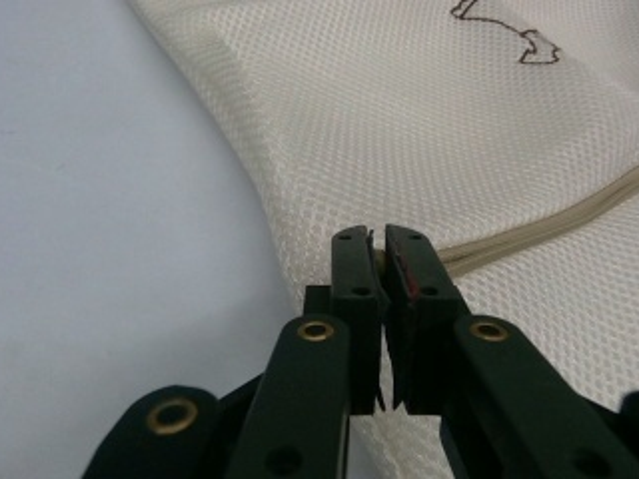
As for pixel (366, 370) and pixel (32, 400), the farther away is pixel (32, 400).
Pixel (600, 280) has a depth from the camera of 170 mm.
A string stretched from pixel (366, 370) to pixel (30, 148) would measure 182 mm.
The distance between the lens and pixel (570, 332) is 156 mm.
The range from the camera to pixel (16, 178) is 179 mm.
Depth-wise, of pixel (30, 148) and pixel (142, 328), the nearer is pixel (142, 328).
The distance separating pixel (570, 332) and pixel (142, 328) is roughly 153 mm.
